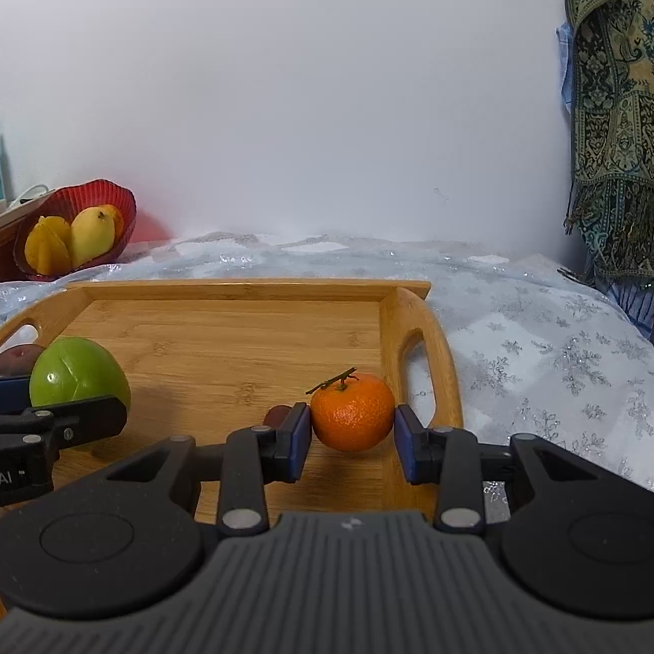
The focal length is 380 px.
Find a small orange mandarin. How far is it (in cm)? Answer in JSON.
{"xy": [351, 417], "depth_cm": 13.7}
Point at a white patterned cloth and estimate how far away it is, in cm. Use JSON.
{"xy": [583, 362], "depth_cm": 26.7}
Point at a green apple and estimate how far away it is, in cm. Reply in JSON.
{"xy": [78, 375], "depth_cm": 14.5}
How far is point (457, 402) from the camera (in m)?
0.172
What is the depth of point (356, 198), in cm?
58.4
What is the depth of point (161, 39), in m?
0.429
